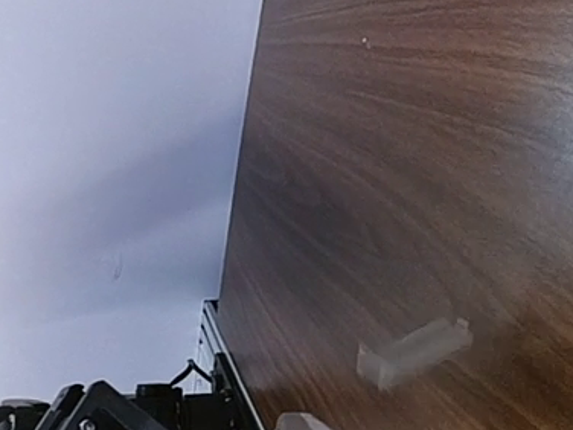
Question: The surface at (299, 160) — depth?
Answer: 0.484 meters.

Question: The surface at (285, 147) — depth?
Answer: 0.516 meters.

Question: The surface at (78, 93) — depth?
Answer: 0.622 meters.

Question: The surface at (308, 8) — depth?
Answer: 0.476 meters.

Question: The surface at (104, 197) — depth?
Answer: 0.678 meters.

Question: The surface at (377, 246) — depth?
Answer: 0.353 meters.

